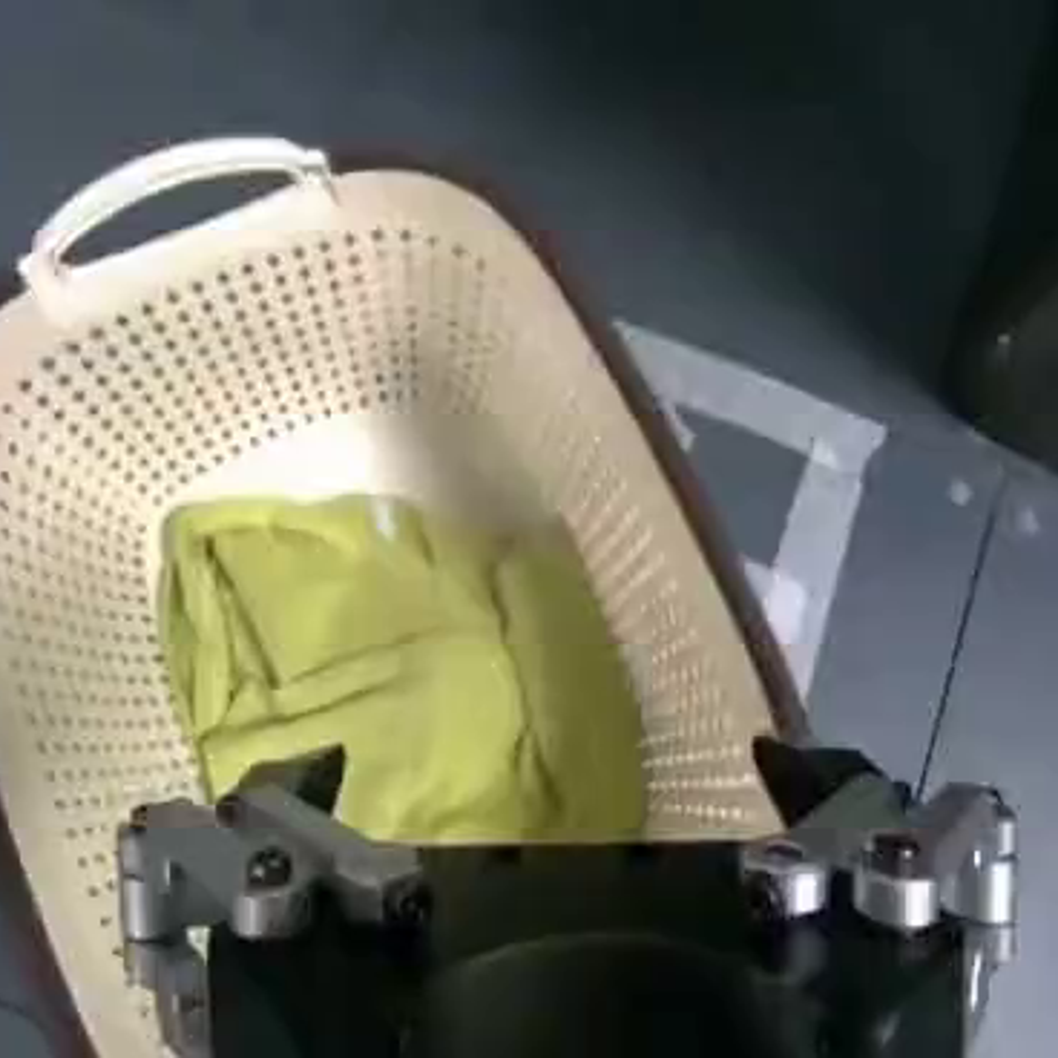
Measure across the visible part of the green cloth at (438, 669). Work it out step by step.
Real span ≈ 27.1 cm
Opposite edges: (171, 669), (622, 669)
Apparent span = 622 − 171 = 451 px
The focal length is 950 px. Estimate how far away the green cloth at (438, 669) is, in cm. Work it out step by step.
Depth = focal length × real span ÷ apparent span = 950 × 27.1 ÷ 451 = 57.1 cm
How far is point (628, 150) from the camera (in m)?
0.714
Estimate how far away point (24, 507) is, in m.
0.475
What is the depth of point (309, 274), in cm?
49.8
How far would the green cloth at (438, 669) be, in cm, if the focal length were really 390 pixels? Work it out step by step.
Depth = focal length × real span ÷ apparent span = 390 × 27.1 ÷ 451 = 23.4 cm
